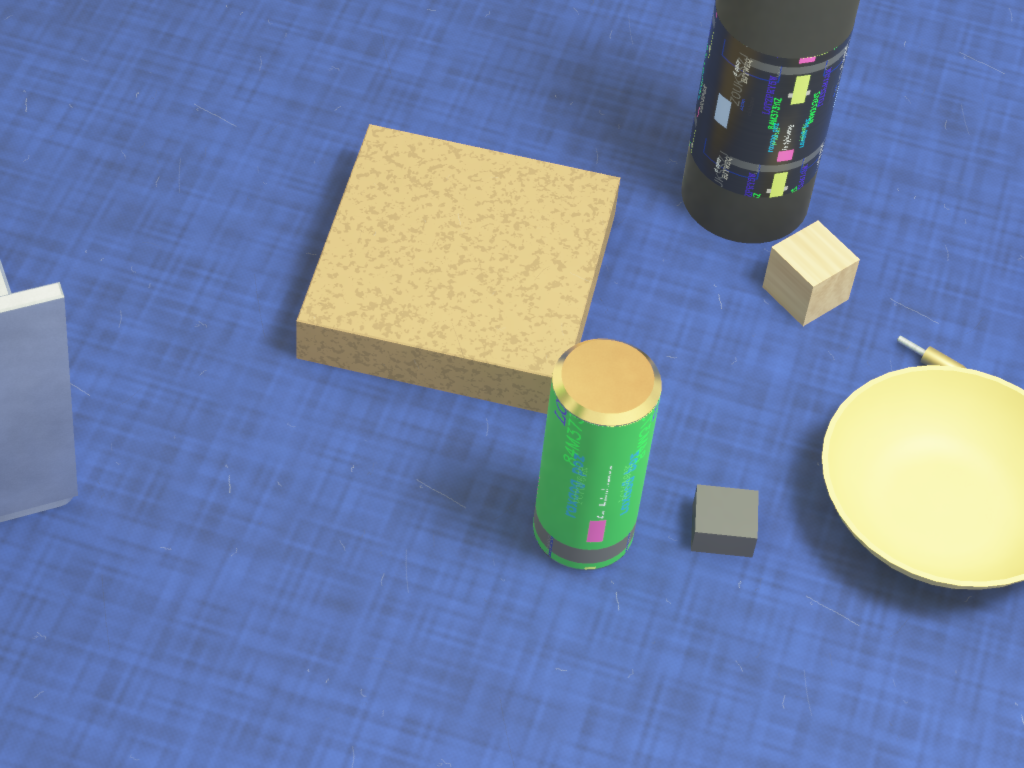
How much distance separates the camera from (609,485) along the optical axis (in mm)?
1166

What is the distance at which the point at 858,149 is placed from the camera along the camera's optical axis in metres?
1.428

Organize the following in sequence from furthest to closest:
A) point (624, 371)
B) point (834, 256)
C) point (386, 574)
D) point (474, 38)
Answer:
1. point (474, 38)
2. point (834, 256)
3. point (386, 574)
4. point (624, 371)

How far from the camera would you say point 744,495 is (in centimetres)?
124.4

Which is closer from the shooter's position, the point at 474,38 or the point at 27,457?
the point at 27,457

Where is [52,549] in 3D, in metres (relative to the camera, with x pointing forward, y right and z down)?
(1.217, -0.236, 0.085)

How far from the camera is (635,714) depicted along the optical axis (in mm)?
1180

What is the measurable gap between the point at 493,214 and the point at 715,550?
0.235 metres

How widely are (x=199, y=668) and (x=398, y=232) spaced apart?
28.1cm

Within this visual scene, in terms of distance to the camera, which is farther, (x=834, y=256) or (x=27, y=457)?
(x=834, y=256)

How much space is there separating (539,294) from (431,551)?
0.162 m

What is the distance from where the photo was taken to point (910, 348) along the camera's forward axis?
1.329 metres

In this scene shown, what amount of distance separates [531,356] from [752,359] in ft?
0.442

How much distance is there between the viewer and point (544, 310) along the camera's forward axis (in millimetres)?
1291

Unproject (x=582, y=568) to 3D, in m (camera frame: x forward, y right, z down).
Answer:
(1.225, 0.036, 0.095)

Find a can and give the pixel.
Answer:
(595, 452)

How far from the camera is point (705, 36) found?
147.9cm

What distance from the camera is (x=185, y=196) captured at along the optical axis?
1.369m
